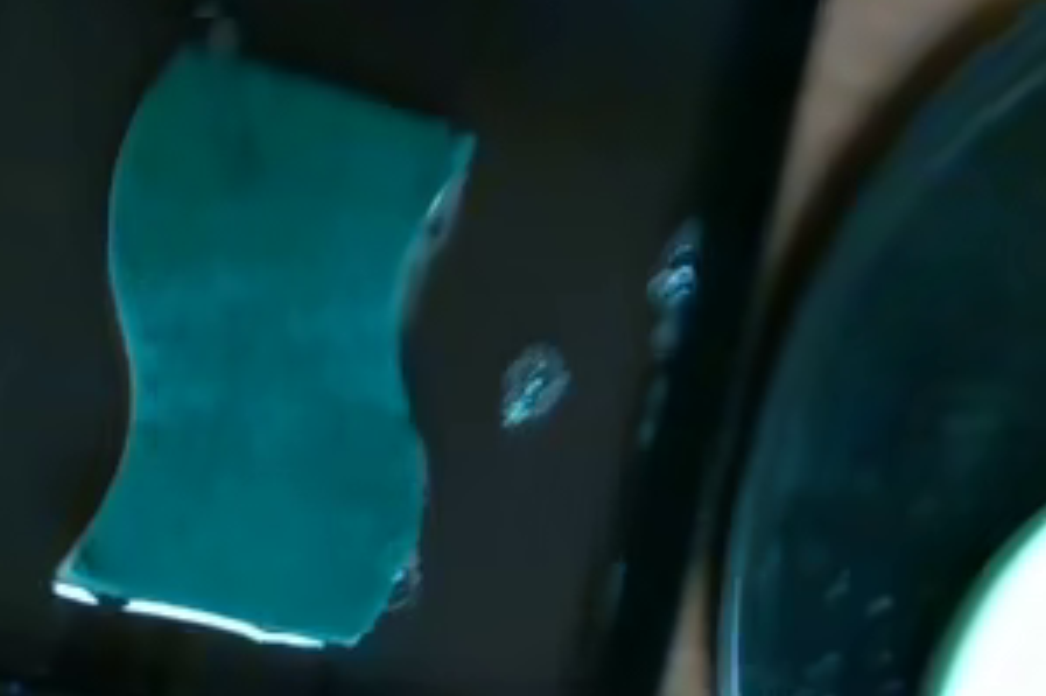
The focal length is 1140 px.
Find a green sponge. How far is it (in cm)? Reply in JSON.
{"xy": [264, 358], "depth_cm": 24.8}
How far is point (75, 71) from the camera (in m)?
0.25
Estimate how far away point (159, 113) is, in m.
0.24
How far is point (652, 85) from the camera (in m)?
0.28
